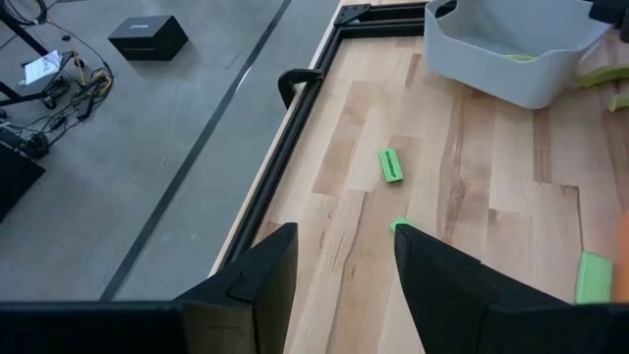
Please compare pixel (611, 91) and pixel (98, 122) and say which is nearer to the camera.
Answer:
pixel (611, 91)
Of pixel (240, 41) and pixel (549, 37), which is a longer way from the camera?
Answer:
pixel (240, 41)
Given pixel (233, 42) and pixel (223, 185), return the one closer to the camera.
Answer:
pixel (223, 185)
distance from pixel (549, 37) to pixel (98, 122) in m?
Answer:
2.62
